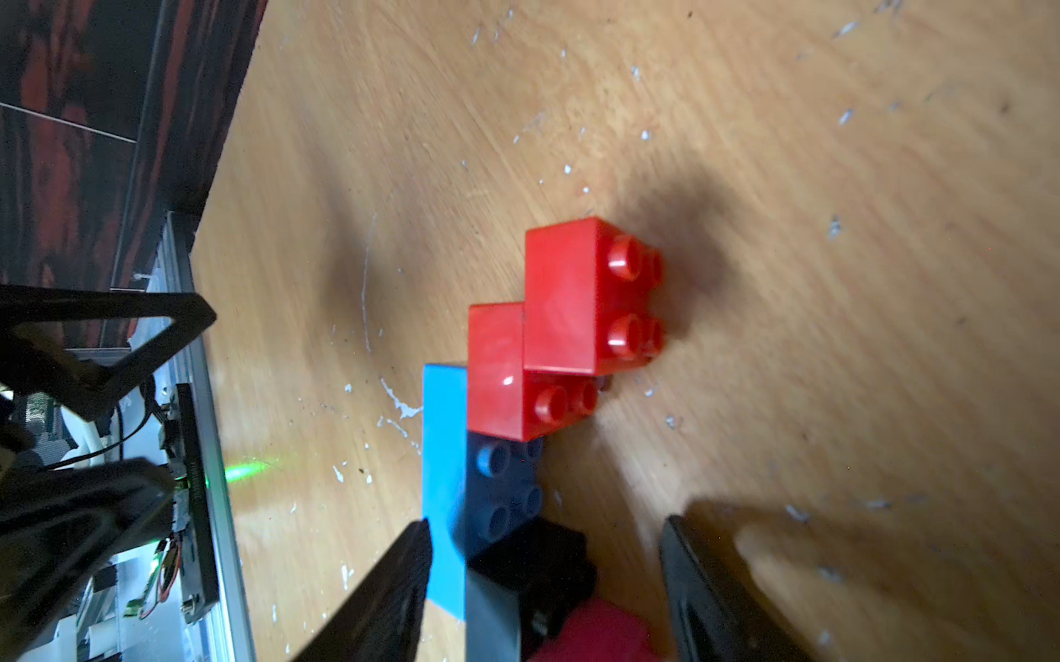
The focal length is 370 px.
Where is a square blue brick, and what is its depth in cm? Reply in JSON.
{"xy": [483, 497], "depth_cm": 10.3}
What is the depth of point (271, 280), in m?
0.26
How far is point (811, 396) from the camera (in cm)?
7.9
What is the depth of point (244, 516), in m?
0.28
